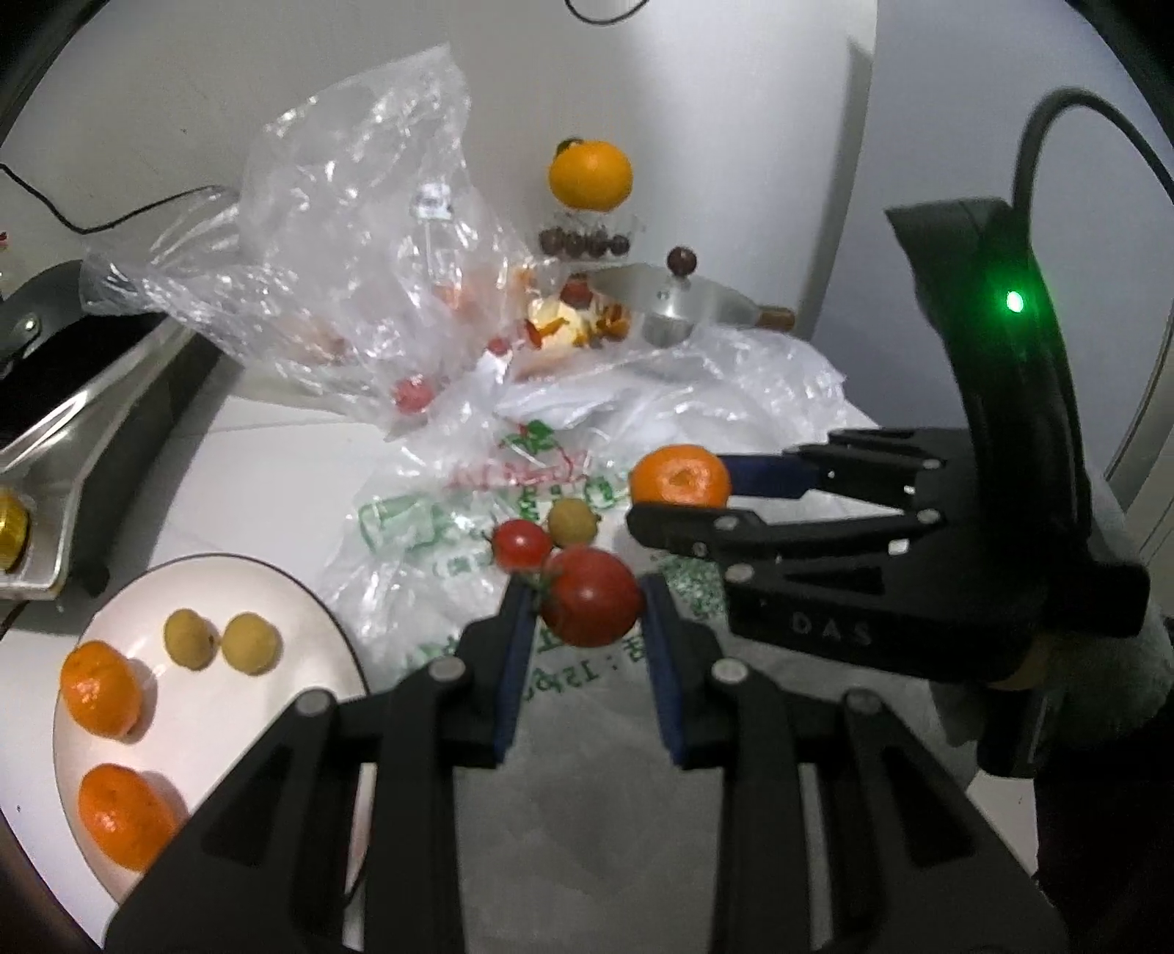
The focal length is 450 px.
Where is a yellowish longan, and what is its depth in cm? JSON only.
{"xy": [574, 520], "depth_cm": 22.0}
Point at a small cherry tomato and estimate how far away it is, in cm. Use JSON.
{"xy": [522, 541], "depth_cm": 20.4}
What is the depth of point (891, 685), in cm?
17.3
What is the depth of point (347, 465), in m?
0.260
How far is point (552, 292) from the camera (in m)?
0.439
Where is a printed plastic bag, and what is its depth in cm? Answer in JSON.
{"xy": [441, 514], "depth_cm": 22.1}
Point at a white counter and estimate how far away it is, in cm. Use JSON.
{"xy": [257, 478], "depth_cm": 23.9}
